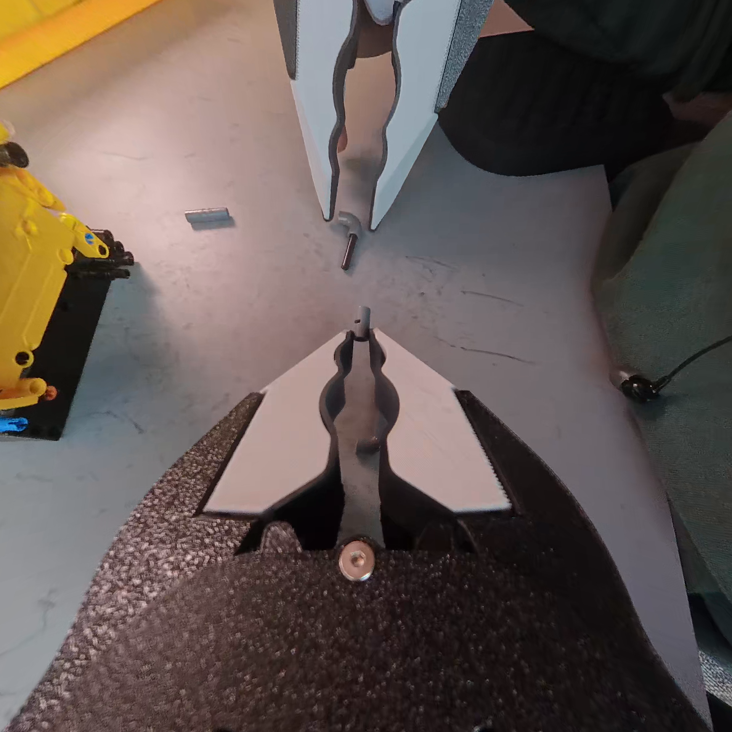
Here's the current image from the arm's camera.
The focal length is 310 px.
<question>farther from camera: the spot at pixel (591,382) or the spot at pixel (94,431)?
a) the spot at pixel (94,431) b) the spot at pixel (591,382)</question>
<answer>b</answer>
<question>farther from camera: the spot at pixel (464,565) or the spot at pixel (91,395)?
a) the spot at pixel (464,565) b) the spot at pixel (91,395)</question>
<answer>b</answer>
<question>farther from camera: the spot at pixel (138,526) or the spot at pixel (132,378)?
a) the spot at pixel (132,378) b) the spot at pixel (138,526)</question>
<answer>a</answer>
